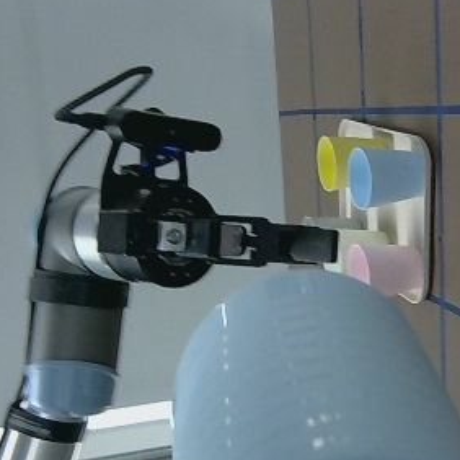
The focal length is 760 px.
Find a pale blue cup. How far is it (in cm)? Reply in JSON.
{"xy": [384, 176], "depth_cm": 92.0}
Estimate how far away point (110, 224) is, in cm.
47.4
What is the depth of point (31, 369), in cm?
63.3
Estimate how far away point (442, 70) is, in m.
0.887
